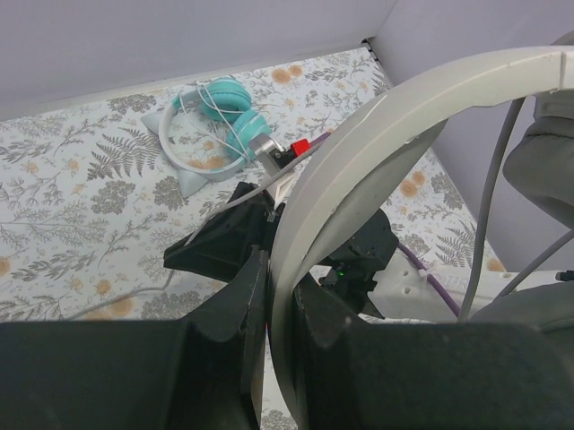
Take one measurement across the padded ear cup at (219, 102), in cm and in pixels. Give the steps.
True size ≈ 8.1 cm
Edge pixels: (205, 114), (241, 85)
Apparent size = √((241 − 205)² + (114 − 85)²) = 46 px
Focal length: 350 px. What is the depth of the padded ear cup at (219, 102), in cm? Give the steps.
Depth = focal length × true size ÷ apparent size = 350 × 8.1 ÷ 46 = 61.6 cm
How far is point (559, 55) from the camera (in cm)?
9.0
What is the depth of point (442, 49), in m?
0.73
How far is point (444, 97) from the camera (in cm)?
9.2
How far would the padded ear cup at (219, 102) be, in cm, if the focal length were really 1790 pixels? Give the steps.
Depth = focal length × true size ÷ apparent size = 1790 × 8.1 ÷ 46 = 315.2 cm
